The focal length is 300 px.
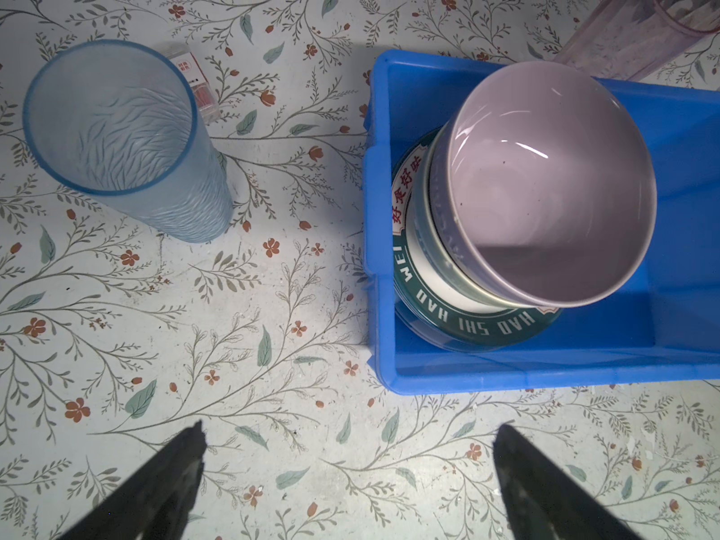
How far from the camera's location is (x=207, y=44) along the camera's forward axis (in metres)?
0.31

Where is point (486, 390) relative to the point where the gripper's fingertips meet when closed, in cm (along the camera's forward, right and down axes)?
(12.3, 9.3, 2.8)

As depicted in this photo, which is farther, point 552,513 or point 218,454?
point 218,454

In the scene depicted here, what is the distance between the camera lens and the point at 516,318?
0.29 m

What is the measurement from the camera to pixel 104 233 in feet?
0.88

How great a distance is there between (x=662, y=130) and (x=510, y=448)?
1.364 ft

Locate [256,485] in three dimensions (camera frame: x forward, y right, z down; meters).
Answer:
(0.265, -0.093, 0.179)

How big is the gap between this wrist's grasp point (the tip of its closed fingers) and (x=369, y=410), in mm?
214

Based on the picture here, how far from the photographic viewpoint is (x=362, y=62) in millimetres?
345

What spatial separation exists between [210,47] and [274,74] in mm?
69

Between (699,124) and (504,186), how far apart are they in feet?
0.81

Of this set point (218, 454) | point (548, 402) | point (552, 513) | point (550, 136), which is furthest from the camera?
point (548, 402)

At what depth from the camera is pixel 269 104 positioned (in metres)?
0.32

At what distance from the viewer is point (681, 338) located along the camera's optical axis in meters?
0.34

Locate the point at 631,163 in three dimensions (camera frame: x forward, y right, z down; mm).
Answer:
(220, 188, -69)

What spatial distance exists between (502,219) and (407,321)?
117mm

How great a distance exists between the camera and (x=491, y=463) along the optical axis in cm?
31.0

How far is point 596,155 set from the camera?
23.2 centimetres

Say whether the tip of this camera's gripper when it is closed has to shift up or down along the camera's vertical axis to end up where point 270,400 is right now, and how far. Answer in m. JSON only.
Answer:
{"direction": "down", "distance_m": 0.062}

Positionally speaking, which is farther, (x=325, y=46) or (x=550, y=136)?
(x=325, y=46)

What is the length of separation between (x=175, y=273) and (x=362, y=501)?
0.26m

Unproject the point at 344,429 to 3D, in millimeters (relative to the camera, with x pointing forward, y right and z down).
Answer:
(287, -16, 141)

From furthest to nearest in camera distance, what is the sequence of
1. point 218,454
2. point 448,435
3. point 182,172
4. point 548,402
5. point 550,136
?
point 548,402, point 448,435, point 218,454, point 550,136, point 182,172

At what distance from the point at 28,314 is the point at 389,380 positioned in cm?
31.0

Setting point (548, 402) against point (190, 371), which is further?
point (548, 402)

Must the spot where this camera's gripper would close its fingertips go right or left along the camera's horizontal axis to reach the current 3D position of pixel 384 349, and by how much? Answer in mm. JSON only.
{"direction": "right", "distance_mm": 22}

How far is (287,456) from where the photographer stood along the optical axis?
274 mm
